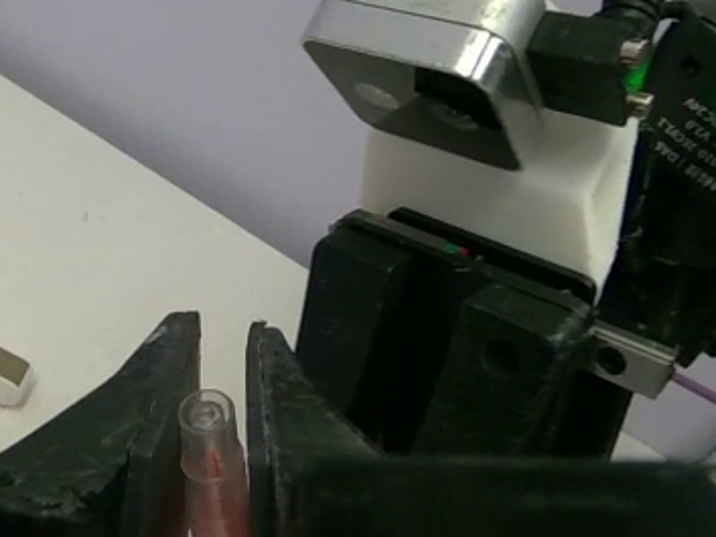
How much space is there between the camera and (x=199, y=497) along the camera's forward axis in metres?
0.121

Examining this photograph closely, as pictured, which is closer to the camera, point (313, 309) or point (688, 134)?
point (313, 309)

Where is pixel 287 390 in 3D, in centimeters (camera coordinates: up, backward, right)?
(-1.6, -10.5, -1.0)

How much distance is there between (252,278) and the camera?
2.592ft

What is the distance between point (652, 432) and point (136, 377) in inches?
32.81

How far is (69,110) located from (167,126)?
130 mm

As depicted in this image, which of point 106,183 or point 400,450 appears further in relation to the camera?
point 106,183

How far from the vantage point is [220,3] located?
2.528ft

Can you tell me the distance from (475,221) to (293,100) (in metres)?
0.640

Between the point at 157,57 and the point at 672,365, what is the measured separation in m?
0.748

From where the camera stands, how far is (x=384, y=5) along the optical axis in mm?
151

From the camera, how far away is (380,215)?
0.188 meters

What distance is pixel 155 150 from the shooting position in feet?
2.865

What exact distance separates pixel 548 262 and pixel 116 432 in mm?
112

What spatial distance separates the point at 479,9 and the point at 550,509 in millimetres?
125

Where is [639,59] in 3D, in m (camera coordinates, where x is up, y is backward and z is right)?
(0.037, -0.147, 0.049)

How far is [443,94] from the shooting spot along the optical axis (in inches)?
5.95

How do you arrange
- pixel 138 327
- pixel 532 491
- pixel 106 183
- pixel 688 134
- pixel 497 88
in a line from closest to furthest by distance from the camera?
pixel 532 491
pixel 497 88
pixel 688 134
pixel 138 327
pixel 106 183

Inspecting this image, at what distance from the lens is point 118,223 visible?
29.87 inches

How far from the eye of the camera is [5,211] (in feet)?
2.294

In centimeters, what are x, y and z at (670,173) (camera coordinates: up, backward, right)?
(2.5, -21.6, 7.9)

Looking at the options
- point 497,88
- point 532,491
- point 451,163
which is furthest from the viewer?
point 451,163
